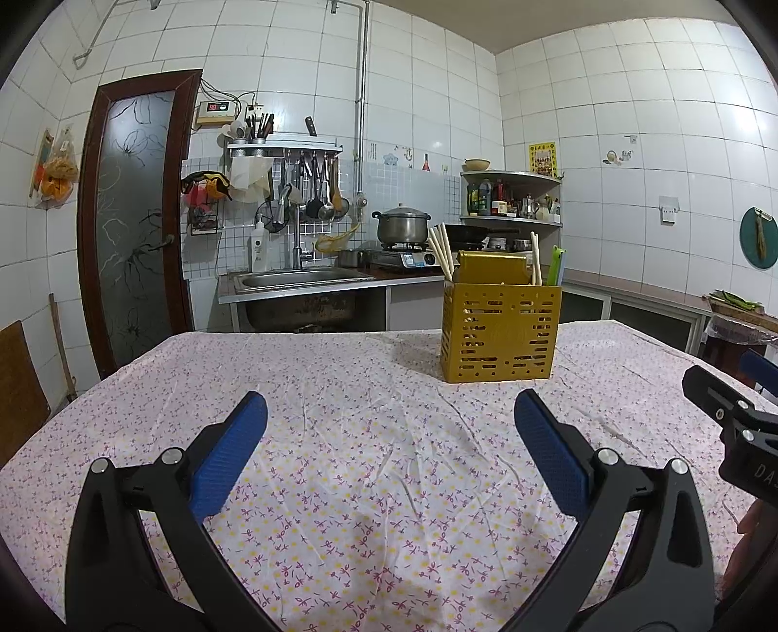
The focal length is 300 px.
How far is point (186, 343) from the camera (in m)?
0.467
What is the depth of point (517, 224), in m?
2.079
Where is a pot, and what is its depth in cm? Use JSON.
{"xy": [403, 224], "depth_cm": 135.2}
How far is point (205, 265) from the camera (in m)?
1.265
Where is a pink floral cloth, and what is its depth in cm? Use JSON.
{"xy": [390, 501], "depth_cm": 19.0}
